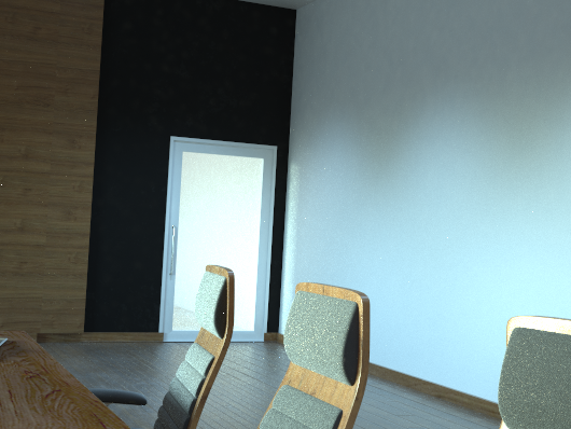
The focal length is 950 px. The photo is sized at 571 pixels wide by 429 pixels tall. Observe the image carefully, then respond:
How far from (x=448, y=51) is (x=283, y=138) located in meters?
3.38

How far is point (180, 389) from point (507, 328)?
1.53 metres

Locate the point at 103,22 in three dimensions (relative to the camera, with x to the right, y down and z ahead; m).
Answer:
(-1.85, -1.97, 9.92)

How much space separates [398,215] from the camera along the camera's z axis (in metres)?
8.22

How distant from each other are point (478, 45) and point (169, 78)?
4031 mm

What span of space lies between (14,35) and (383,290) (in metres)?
4.38

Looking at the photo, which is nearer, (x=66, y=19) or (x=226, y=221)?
(x=66, y=19)

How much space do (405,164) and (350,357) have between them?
6168mm

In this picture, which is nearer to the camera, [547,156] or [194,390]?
[194,390]

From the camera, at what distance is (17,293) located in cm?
954

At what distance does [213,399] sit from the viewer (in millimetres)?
6949

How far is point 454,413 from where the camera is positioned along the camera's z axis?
22.2ft

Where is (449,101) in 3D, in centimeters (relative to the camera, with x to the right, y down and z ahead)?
(131, -90, 753)

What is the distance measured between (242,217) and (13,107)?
2624 millimetres

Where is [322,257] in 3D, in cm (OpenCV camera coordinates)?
(38, 43, 966)

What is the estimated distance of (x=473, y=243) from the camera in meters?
7.10

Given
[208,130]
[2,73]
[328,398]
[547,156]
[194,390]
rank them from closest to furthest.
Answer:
[328,398] < [194,390] < [547,156] < [2,73] < [208,130]

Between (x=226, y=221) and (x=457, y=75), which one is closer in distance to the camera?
(x=457, y=75)

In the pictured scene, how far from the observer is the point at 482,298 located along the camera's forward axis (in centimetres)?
695

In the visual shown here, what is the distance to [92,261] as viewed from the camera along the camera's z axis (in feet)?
32.5

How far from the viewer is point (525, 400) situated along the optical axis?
5.32 feet

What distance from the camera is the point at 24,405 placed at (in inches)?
92.0

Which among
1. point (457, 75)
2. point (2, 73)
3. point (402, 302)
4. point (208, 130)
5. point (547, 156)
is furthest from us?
point (208, 130)
